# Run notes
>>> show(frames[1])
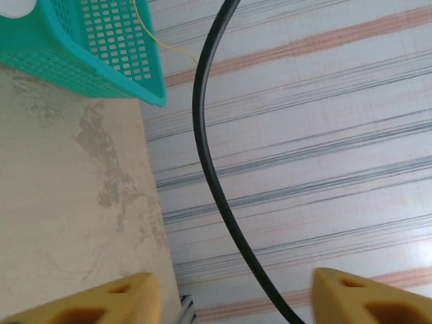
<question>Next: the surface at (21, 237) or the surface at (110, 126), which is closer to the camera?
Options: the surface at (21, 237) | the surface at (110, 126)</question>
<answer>the surface at (21, 237)</answer>
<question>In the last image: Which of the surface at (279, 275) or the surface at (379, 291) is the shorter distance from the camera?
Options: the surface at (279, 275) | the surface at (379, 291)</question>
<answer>the surface at (379, 291)</answer>
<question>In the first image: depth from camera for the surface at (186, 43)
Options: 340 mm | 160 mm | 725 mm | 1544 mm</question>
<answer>725 mm</answer>
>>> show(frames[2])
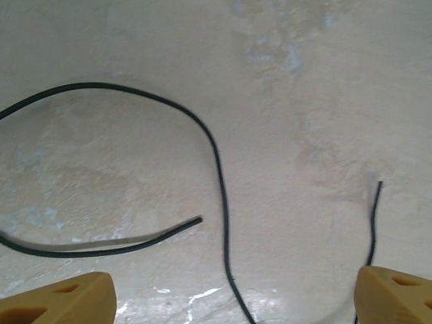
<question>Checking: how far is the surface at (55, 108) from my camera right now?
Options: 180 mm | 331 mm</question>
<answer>180 mm</answer>
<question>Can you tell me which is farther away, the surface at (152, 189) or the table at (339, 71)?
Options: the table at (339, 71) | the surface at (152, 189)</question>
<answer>the table at (339, 71)</answer>
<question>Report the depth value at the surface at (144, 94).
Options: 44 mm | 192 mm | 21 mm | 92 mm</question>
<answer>192 mm</answer>
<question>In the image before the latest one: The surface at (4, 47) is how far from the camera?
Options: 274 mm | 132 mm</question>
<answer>274 mm</answer>
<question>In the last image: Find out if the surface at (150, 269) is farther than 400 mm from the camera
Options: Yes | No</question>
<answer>No</answer>
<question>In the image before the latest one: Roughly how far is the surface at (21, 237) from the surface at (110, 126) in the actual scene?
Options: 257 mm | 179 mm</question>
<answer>257 mm</answer>
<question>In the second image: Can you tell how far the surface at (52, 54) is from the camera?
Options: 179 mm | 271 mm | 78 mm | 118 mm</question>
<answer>179 mm</answer>
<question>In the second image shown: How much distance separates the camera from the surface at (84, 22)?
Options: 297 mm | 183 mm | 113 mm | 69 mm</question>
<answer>183 mm</answer>
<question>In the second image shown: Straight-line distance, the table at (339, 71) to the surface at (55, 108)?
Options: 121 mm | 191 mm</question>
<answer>191 mm</answer>
